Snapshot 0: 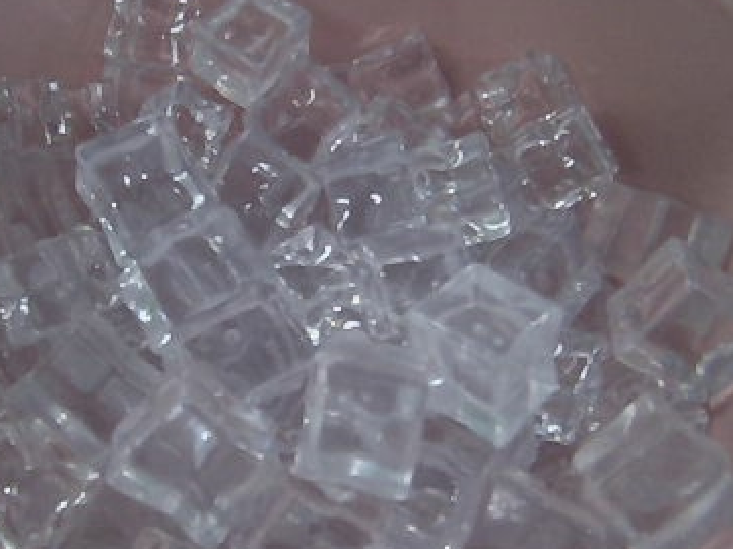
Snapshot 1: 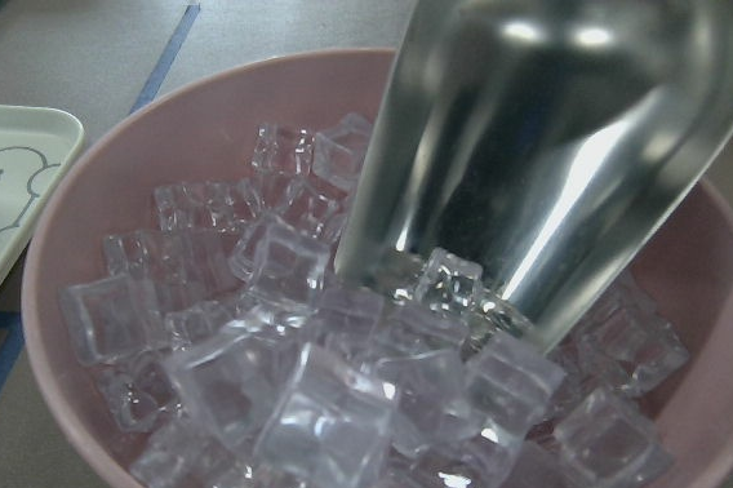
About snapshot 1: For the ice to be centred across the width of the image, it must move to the left.
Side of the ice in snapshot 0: right.
